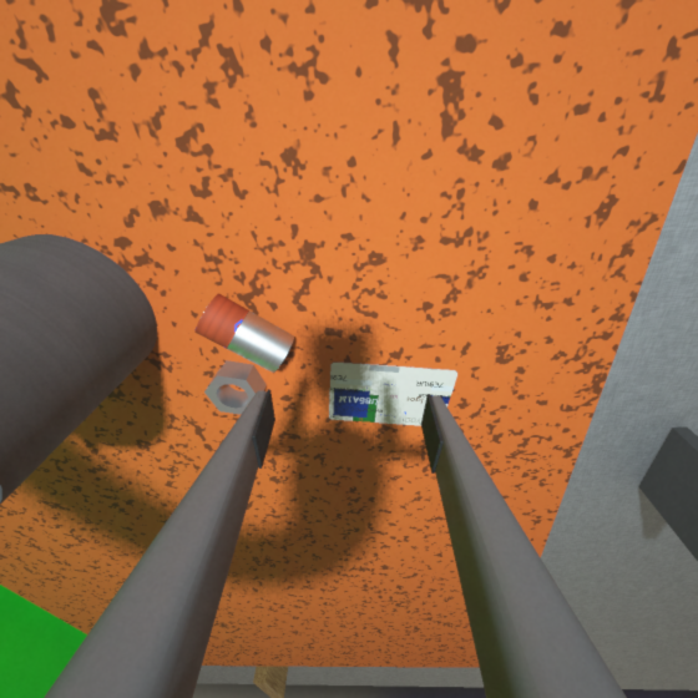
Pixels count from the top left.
- Work out how far the card located at (385, 392) is from the camera's viewpoint. (Unit: cm) Format: JSON
- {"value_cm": 22.6}
- How far is the spot at pixel (370, 418) from where the picture was taken (cm)? Format: JSON
- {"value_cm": 24.1}
- Range to the battery located at (244, 333) (cm)? Format: JSON
- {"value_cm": 17.7}
- Could you figure out which of the nut located at (229, 394) and the spot at pixel (278, 62) is farther away? Format: JSON
- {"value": "nut located at (229, 394)"}
- Out of the mug located at (61, 344) and the spot at pixel (570, 499), which one is the farther away? Format: JSON
- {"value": "spot at pixel (570, 499)"}
- Depth estimate for the spot at pixel (355, 517), please. (Unit: cm) Format: JSON
- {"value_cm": 32.0}
- Depth of the spot at pixel (216, 632) from the viewer (cm)? Format: JSON
- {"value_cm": 52.9}
